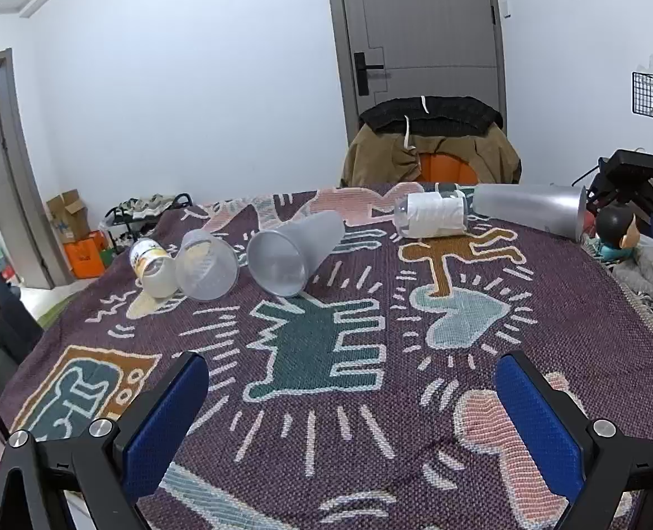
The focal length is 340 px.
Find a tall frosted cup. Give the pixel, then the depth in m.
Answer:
[535,210], 0.441 m

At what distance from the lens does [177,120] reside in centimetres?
179.4

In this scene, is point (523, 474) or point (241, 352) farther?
point (241, 352)

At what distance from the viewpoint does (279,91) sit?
1.665 m

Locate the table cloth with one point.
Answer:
(346, 375)

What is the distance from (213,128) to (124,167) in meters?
0.747

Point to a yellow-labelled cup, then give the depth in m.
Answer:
[153, 271], 0.441 m

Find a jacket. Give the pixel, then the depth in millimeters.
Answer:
(429, 140), 1071 millimeters

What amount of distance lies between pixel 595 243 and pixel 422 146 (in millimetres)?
817

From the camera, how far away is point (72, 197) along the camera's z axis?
2.119m

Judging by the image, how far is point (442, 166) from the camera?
1085 millimetres

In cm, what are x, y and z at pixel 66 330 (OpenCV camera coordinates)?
(-38.7, 9.8, 39.5)

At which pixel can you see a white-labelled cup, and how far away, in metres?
(432,214), 0.462 metres

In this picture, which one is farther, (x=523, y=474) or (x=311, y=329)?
(x=311, y=329)

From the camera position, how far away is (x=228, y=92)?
1689mm

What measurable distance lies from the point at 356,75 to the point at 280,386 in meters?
1.688

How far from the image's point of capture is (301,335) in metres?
0.355

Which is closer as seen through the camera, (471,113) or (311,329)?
(311,329)

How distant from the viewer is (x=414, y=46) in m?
1.456

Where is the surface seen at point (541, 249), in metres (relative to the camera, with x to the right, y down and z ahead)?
(0.297, -0.020, 0.413)

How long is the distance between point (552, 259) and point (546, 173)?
3.623ft

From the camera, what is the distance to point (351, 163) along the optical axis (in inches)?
45.83
